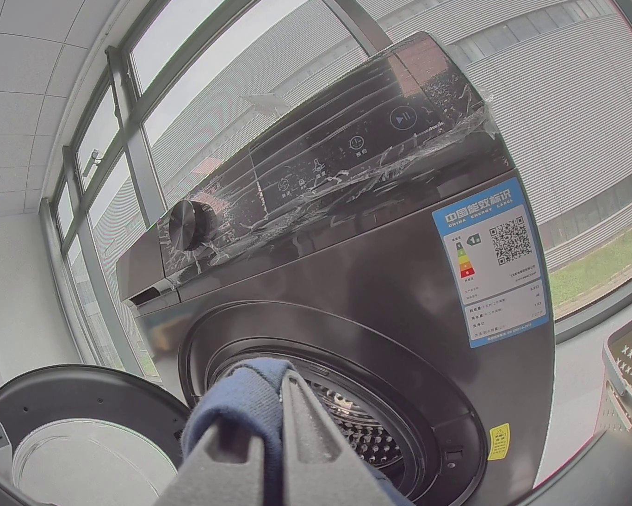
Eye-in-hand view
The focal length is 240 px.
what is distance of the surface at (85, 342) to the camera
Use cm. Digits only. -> 226.8
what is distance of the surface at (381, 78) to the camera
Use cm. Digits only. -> 15.3
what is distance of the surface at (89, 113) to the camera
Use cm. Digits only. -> 150.1
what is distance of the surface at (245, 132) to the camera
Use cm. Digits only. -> 105.2
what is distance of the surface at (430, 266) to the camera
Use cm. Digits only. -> 17.2
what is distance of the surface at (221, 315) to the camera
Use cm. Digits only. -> 27.0
